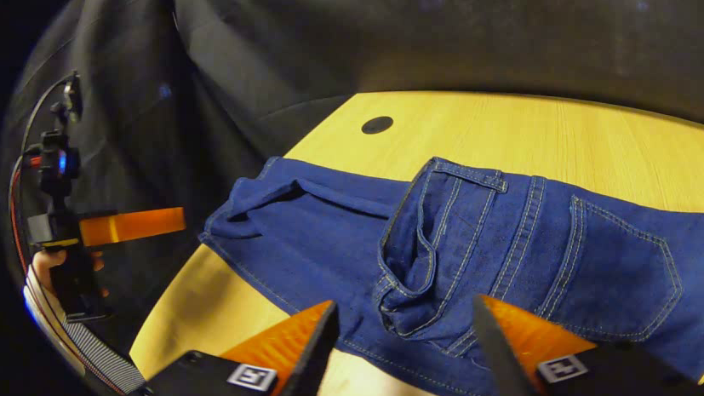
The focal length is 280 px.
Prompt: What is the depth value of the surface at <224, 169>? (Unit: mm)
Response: 677 millimetres

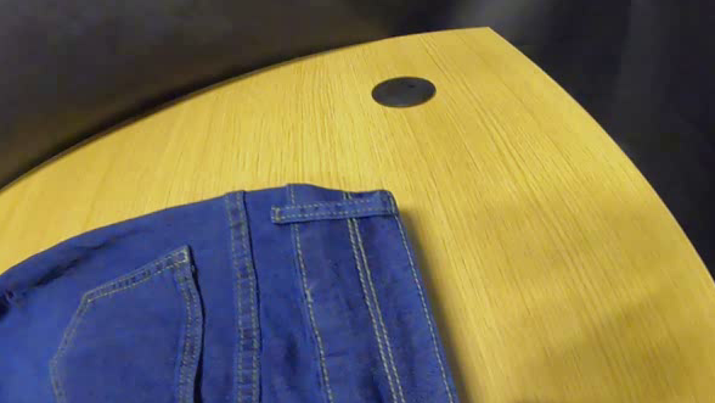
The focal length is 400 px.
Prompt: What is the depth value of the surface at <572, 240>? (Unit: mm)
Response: 195 millimetres

